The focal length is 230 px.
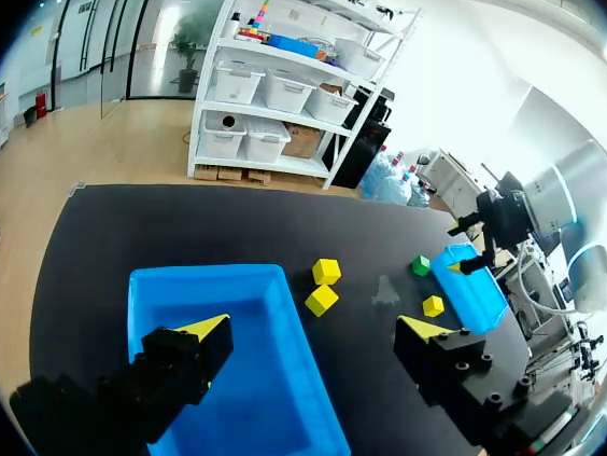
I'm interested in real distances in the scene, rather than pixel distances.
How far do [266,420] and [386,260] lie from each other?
1.212 feet

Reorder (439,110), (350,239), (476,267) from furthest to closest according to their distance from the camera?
(439,110), (350,239), (476,267)

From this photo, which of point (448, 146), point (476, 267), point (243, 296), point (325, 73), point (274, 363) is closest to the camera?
point (274, 363)

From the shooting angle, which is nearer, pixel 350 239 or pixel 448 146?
pixel 350 239

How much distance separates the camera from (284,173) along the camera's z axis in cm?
181.8

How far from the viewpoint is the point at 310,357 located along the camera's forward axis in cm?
19.5

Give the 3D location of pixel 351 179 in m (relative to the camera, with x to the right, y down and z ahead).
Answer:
(0.428, -0.438, 1.977)

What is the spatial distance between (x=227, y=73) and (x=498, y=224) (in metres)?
1.37

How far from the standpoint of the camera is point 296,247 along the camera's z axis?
0.38 metres

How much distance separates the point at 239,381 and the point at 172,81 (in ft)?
10.34

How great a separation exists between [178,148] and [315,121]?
1136 millimetres

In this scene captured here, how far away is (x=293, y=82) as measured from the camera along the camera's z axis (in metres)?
1.18

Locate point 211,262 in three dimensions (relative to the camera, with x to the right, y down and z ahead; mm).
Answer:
(-131, 48, 300)

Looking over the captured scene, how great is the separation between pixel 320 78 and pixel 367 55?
532 mm

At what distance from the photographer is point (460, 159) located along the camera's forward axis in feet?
9.23

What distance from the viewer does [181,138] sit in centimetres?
169.7

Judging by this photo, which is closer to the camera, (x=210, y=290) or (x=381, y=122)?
(x=210, y=290)

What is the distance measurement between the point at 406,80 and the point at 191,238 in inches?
101.71

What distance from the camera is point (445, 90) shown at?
79.04 inches

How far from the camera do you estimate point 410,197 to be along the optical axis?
1.75m

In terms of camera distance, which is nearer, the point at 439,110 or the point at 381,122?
the point at 381,122

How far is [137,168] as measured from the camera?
1.28 metres

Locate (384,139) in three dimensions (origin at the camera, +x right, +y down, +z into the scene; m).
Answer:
(0.672, -0.746, 1.713)
